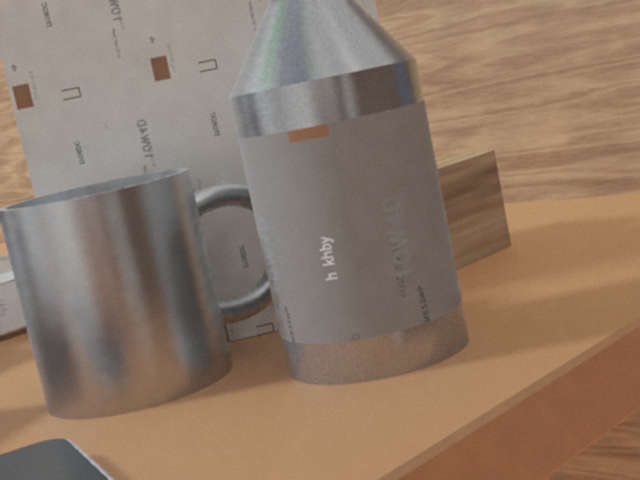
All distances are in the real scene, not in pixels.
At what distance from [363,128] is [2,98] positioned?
1.172 meters

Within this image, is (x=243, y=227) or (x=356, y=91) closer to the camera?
(x=356, y=91)

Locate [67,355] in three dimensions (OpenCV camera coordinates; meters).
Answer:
(-0.091, 0.041, 0.389)

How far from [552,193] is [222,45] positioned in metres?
0.498

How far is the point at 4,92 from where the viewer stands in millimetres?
1425

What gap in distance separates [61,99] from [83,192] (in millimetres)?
39

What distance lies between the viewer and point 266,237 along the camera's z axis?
1.233 ft

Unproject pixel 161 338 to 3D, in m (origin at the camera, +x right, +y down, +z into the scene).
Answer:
(-0.057, 0.035, 0.389)

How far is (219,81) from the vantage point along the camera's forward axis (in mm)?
451

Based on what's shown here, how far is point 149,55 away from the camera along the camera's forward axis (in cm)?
44.7

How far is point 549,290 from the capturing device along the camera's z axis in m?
0.441

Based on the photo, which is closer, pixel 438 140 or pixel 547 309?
pixel 547 309

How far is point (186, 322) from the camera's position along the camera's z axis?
39.6cm

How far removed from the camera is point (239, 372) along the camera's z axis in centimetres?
41.3

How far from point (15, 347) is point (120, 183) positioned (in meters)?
0.154

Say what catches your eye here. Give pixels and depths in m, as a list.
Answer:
- mug (124, 291): 0.383 m

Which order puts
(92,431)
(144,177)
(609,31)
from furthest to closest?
(609,31) → (144,177) → (92,431)

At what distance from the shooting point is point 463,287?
0.479 meters
